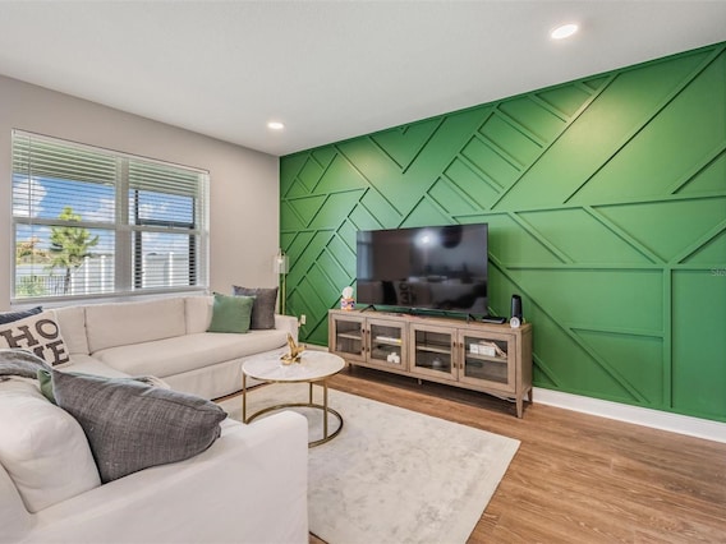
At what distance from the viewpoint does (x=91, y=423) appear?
0.98m

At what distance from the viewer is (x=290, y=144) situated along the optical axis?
14.7 feet

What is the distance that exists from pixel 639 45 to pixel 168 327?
4.20m

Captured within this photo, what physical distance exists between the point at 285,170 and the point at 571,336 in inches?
151

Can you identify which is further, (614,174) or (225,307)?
(225,307)

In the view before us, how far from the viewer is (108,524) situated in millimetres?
847

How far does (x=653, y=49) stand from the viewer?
8.40ft

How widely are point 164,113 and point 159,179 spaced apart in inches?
27.8

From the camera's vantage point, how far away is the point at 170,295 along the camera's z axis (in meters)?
3.91

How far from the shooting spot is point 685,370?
261cm

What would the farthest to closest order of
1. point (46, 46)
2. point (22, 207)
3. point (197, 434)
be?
point (22, 207) → point (46, 46) → point (197, 434)

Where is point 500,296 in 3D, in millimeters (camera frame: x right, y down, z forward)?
(1214, 221, 3308)

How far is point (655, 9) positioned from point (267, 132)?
10.8ft

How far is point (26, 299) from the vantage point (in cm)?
293

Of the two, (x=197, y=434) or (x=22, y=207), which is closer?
(x=197, y=434)

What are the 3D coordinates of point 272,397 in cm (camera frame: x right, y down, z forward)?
(-77, 107, 308)

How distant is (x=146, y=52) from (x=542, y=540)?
11.7ft

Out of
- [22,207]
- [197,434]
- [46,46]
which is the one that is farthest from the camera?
[22,207]

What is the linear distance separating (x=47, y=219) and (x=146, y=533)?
3232 mm

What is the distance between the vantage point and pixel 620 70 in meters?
2.80

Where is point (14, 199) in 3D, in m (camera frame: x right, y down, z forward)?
(-2.84, -0.59, 2.85)

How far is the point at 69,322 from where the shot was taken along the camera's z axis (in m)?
2.70
